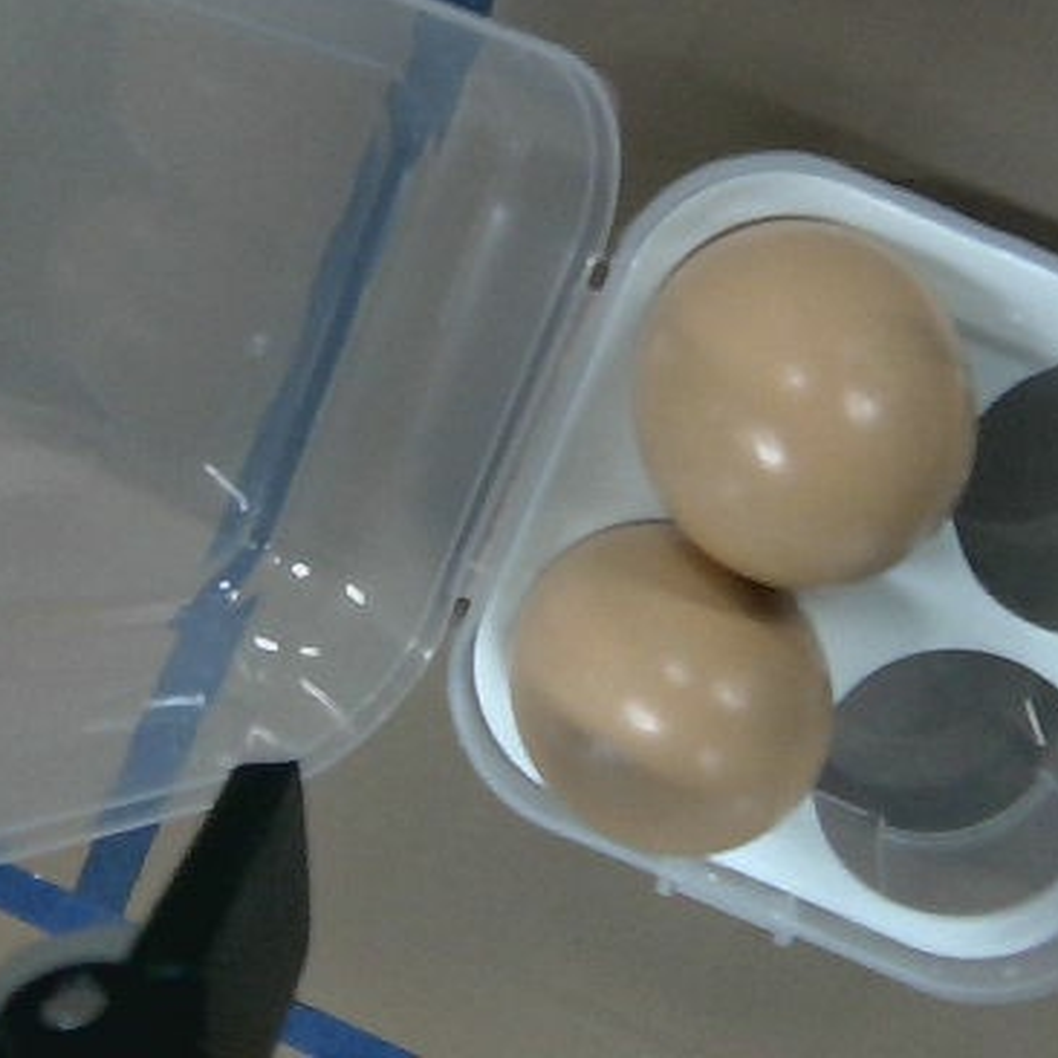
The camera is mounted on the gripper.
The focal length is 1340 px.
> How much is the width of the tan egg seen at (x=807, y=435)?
Around 3.9cm.
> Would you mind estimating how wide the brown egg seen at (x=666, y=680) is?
Around 4.1cm.
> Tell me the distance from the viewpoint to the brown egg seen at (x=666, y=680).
Around 15.9cm.
